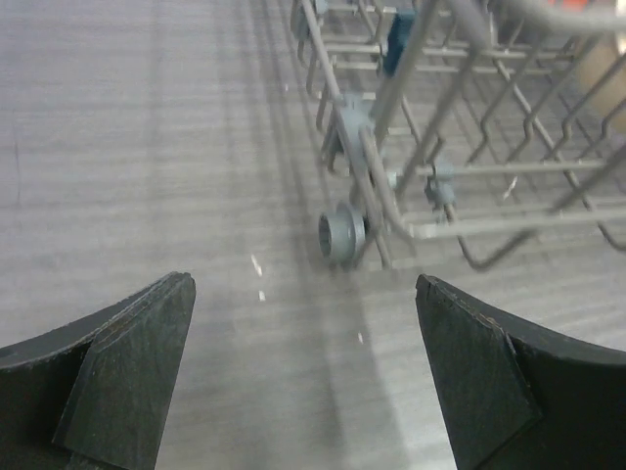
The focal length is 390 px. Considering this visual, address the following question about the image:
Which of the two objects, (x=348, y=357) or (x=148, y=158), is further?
(x=148, y=158)

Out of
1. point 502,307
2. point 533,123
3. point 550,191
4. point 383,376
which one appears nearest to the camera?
point 383,376

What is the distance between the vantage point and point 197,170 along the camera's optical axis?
0.232 m

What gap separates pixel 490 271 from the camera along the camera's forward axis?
0.229 meters

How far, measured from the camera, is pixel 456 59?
1.046 feet

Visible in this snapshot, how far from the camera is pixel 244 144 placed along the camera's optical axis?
0.247 meters

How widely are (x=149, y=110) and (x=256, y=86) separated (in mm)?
76

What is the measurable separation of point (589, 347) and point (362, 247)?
11.1 cm

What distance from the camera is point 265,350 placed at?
0.187m

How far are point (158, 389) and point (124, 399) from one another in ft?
0.072

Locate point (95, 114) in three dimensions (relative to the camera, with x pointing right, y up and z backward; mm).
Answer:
(-139, 78, -241)

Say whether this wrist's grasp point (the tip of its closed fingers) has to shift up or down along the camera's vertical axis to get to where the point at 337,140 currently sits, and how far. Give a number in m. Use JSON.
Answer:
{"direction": "up", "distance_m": 0.060}

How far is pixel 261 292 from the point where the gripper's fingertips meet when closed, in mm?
58

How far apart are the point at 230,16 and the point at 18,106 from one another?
0.170 m

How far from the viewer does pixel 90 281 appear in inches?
7.46

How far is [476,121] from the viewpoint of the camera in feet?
0.962

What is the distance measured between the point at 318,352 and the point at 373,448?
4.9 cm

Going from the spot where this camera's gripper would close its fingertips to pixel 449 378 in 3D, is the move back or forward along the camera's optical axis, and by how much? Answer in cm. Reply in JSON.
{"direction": "back", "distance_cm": 3.3}

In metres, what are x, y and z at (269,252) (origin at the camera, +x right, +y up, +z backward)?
(-0.025, -0.008, -0.213)

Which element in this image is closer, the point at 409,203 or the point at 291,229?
the point at 291,229

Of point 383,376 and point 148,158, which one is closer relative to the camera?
point 383,376

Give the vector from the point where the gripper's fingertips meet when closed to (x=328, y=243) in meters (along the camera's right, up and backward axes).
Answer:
(0.011, 0.015, -0.049)

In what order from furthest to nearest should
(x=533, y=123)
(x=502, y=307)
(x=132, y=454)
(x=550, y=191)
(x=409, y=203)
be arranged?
(x=533, y=123) > (x=550, y=191) > (x=409, y=203) > (x=502, y=307) > (x=132, y=454)

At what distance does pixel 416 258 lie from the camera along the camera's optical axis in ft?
0.741

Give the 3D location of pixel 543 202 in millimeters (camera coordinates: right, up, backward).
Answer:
(160, 24, -265)

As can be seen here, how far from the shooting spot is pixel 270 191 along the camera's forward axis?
233mm

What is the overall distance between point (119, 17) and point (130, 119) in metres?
0.110
